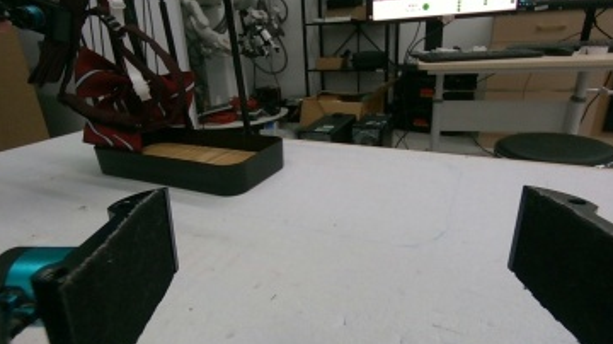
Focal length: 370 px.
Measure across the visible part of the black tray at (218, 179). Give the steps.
Actual size ≈ 20.2 cm
Edges: (97, 155), (282, 168)
Apparent size = √((282 − 97)² + (168 − 155)²) = 185 px
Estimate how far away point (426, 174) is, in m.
0.36
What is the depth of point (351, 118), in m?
1.85
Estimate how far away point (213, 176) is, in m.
0.33
